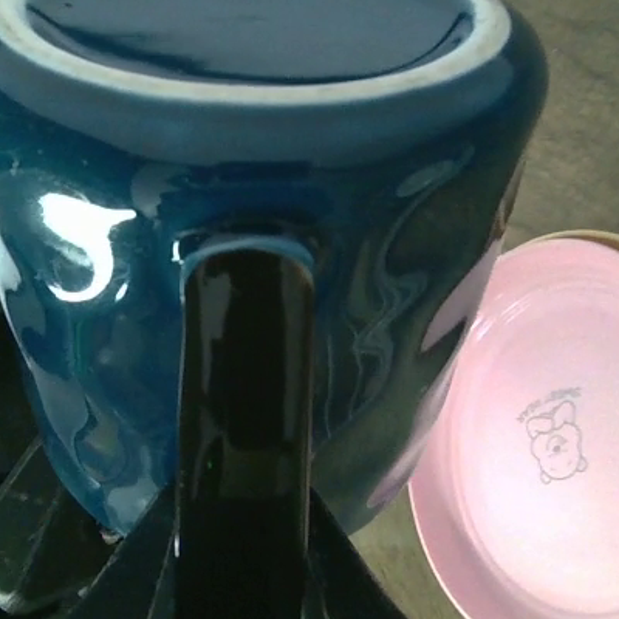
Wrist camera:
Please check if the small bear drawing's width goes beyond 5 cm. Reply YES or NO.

NO

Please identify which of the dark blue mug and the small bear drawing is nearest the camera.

the dark blue mug

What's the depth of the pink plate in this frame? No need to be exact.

31 cm

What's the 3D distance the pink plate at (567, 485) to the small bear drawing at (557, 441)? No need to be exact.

2 cm

